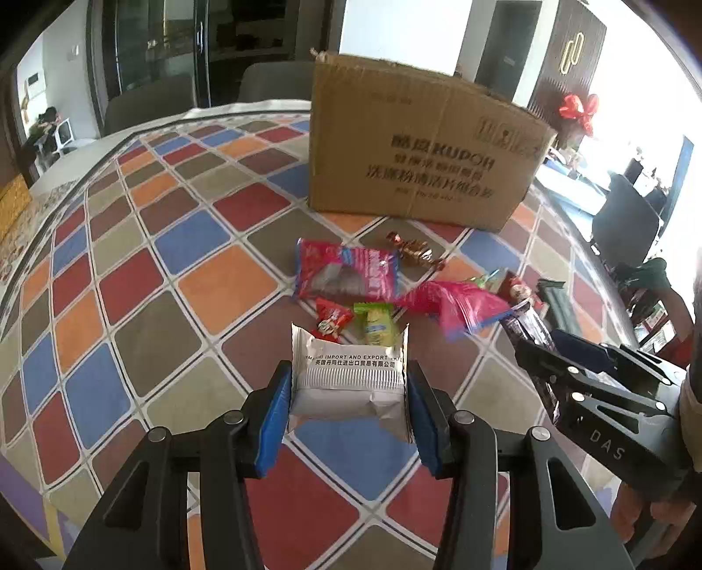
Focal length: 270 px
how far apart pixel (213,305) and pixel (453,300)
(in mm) 171 millimetres.
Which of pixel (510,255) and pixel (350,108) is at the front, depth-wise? Pixel (350,108).
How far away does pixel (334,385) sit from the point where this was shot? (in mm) 102 millimetres.
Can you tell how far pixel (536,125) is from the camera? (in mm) 161 millimetres.
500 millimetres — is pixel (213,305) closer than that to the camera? Yep.
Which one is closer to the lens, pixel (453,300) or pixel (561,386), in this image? Pixel (561,386).
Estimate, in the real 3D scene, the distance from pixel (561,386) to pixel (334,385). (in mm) 122 millimetres.
